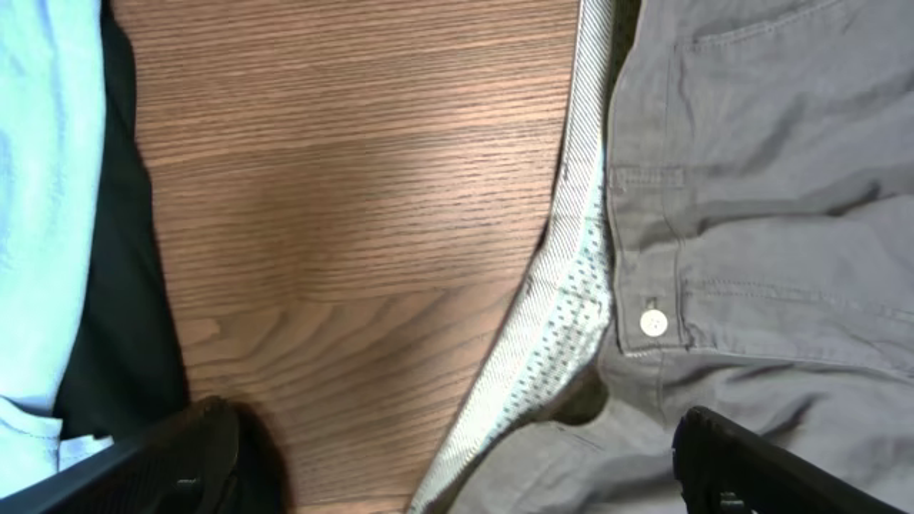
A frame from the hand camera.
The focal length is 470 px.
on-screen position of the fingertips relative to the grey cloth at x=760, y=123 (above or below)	Below.
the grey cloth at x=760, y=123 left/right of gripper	Right.
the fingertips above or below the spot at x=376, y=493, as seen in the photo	Above.
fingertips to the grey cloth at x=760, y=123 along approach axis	20.9 centimeters.
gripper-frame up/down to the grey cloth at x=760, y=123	2.4 centimeters up.
